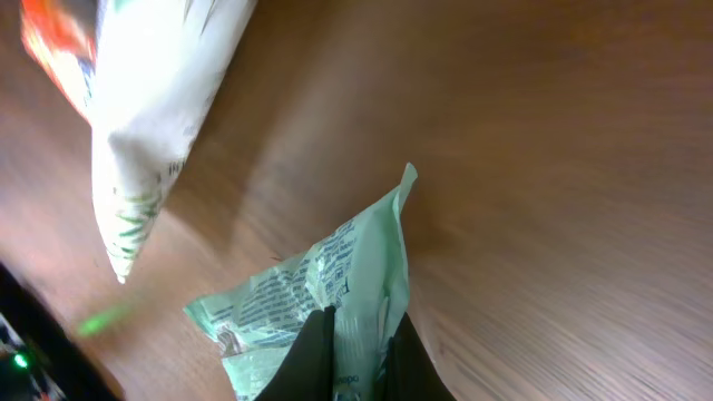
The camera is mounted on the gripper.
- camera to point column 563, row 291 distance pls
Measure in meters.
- It's 0.119 m away.
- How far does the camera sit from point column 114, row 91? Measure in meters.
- The depth is 0.134 m.
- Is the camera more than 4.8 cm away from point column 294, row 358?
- yes
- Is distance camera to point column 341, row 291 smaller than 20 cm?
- yes
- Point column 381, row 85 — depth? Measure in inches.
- Its depth is about 5.1 in.
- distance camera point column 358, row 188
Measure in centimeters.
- Estimated at 14.9 cm.
